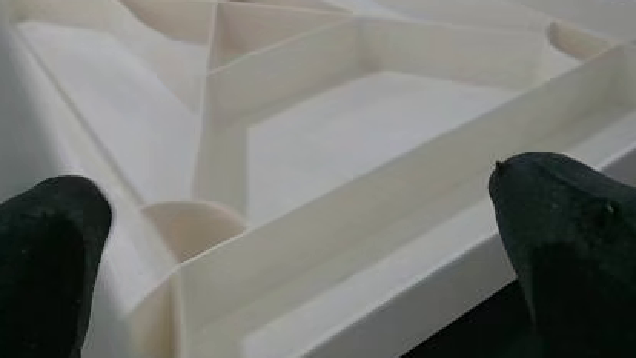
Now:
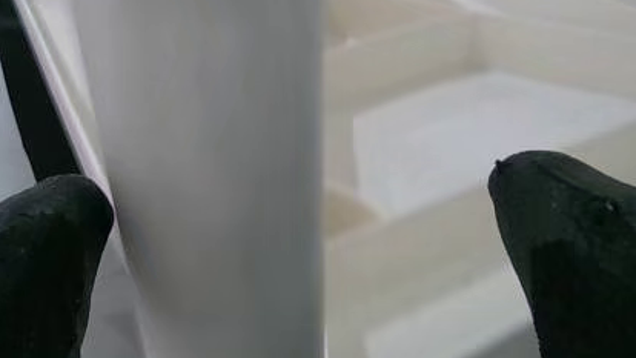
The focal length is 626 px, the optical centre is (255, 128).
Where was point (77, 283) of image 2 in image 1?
on the gripper
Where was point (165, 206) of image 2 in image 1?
out of view
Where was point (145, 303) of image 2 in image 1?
out of view
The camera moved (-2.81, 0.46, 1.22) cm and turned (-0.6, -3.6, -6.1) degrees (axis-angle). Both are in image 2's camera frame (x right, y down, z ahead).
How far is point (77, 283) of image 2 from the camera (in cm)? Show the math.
Same point in image 1: it moves with the camera, so can't triangulate
Depth ≈ 8.0 cm
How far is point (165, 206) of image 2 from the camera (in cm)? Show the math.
Same point in image 1: out of view, so can't triangulate
Depth ≈ 8.8 cm
